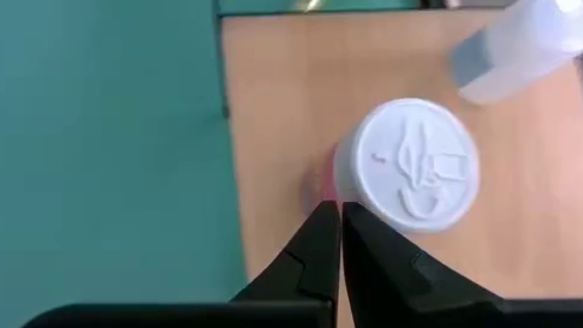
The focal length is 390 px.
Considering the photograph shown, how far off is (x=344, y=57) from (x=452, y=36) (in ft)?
0.19

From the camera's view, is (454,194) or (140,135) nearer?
(454,194)

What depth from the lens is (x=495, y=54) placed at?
156 mm

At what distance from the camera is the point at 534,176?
0.612 ft

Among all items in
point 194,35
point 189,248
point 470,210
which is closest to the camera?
point 470,210

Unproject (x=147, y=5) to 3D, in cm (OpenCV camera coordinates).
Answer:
(-12.5, -13.8, 34.5)

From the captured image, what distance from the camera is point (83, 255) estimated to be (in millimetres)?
298

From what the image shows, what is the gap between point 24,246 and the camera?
11.60 inches

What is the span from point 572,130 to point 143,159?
29.1 cm

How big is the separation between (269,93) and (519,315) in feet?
0.53

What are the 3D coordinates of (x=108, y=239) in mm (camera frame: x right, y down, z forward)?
(-137, 57, 302)

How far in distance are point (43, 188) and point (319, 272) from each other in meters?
0.30

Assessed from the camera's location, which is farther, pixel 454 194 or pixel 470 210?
pixel 470 210

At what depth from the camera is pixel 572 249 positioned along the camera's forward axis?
0.18m

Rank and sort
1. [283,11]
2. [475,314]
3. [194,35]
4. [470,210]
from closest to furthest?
1. [475,314]
2. [470,210]
3. [283,11]
4. [194,35]

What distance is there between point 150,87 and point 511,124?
27.0 centimetres

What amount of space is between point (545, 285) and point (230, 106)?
0.17 metres

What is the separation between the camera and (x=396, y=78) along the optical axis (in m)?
0.19

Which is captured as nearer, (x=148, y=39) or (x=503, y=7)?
(x=503, y=7)

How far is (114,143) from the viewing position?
0.32 metres

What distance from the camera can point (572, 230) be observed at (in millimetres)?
183

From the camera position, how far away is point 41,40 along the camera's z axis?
32.7 cm

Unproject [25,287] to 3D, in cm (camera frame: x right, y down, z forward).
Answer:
(-19.0, 8.9, 28.9)
